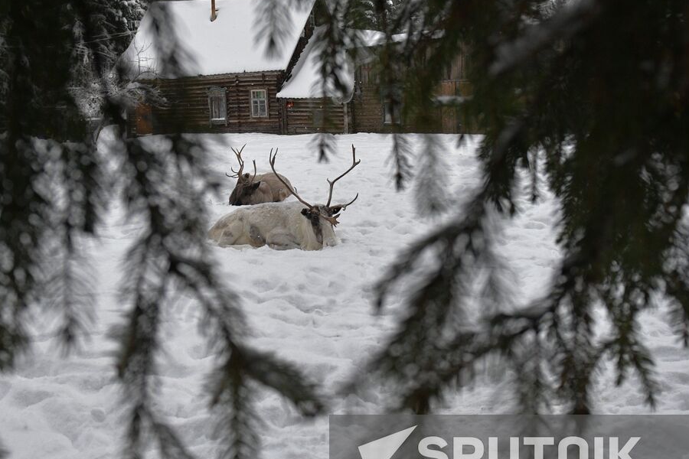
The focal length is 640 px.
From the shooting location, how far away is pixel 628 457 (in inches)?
136

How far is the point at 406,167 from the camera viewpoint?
1.96m

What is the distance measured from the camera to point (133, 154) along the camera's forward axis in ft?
4.08

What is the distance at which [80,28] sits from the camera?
1.30 meters

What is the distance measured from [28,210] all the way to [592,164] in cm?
104

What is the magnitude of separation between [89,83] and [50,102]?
0.12 m

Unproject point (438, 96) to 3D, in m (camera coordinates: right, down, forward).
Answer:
(0.26, -0.38, 1.82)

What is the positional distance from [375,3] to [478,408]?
2.87m

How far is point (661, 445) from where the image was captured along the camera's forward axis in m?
3.64

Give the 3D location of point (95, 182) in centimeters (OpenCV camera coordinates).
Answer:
(-52, -10, 129)

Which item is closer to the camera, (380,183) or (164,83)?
(164,83)

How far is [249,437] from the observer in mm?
1115

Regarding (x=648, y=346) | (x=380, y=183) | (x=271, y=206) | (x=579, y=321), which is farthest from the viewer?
(x=380, y=183)

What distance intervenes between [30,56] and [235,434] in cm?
87

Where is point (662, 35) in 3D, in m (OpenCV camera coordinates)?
(0.50, -0.31, 1.04)

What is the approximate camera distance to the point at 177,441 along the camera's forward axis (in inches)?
45.2

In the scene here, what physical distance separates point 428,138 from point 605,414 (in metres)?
2.64

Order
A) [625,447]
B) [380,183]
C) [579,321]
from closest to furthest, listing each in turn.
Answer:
[579,321] < [625,447] < [380,183]

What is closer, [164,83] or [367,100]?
[164,83]

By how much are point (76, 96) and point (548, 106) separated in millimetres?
1000

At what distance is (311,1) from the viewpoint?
1.78 m

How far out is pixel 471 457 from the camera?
3.49 metres

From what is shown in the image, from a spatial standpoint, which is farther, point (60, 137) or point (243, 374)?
point (60, 137)
